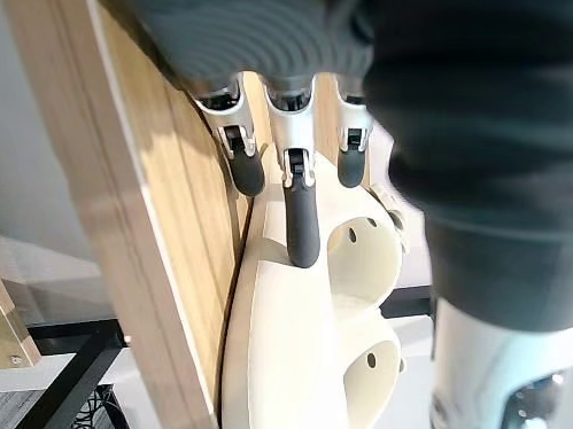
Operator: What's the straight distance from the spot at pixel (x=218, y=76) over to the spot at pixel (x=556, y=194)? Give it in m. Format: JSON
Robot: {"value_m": 0.073}
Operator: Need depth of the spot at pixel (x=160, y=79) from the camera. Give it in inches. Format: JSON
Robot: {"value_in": 3.0}
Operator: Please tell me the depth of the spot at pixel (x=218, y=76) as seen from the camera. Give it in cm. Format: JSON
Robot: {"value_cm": 8.7}
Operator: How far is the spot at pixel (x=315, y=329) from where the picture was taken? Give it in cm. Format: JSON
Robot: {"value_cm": 10.5}
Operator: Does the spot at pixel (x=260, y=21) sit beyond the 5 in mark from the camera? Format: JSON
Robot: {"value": false}
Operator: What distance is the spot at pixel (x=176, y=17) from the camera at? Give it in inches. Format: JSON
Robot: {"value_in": 2.7}
